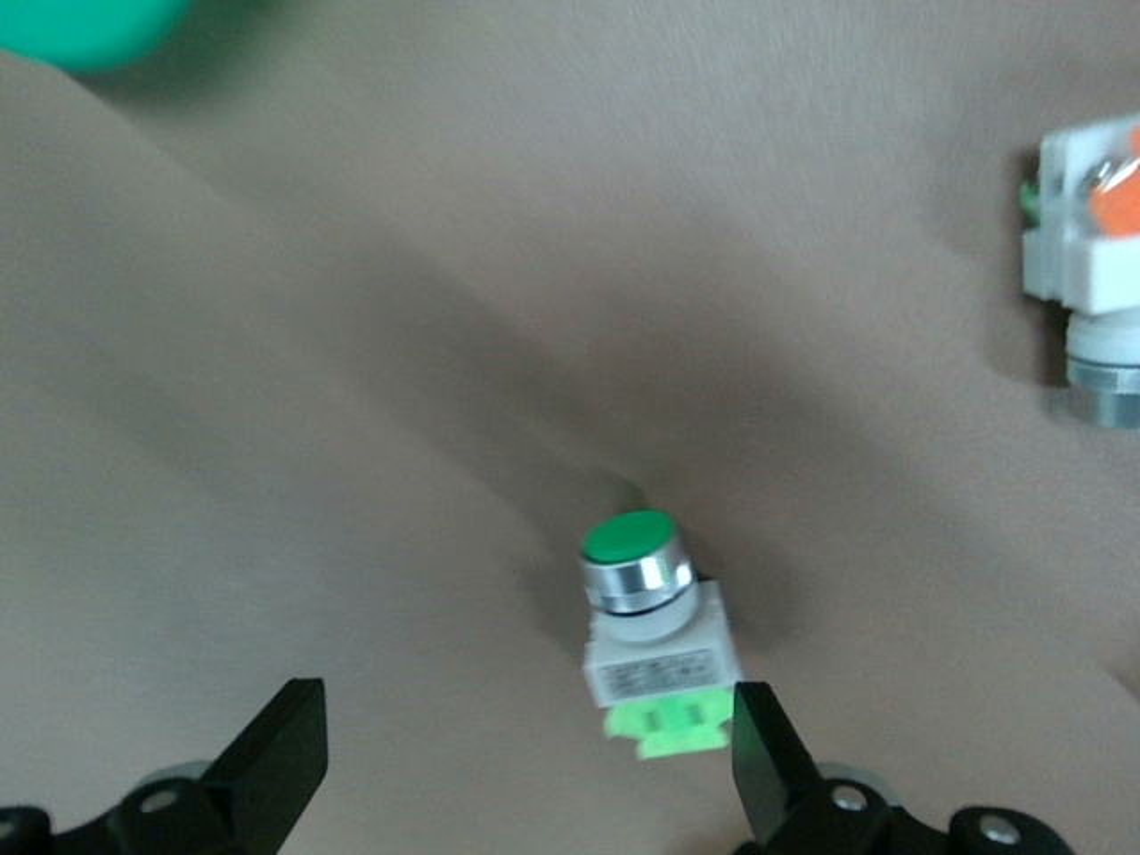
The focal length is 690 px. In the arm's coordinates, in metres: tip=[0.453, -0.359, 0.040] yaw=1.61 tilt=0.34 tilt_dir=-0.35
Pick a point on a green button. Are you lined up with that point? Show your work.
Green button: pixel (645, 631)
Where the gripper would land: (561, 580)
Gap right in the image ≈ 0.026 m
Gap up in the image ≈ 0.001 m
Image right, in the arm's axes = (cos(yaw), sin(yaw)) = (cos(1.61), sin(1.61)) = (-0.039, 0.999)
Image up, in the arm's axes = (-sin(yaw), cos(yaw)) = (-0.999, -0.039)
Move = gap right × image right + gap up × image up = 0.026 × (-0.039, 0.999) + 0.001 × (-0.999, -0.039) = (-0.002, 0.026) m
Target = tip + move = (0.453, -0.359) + (-0.002, 0.026) = (0.451, -0.333) m
Length of the move = √((-0.002)² + 0.026²) = 0.026 m
Lined up (within 0.02 m)? 0.026 ≥ 0.02, so no
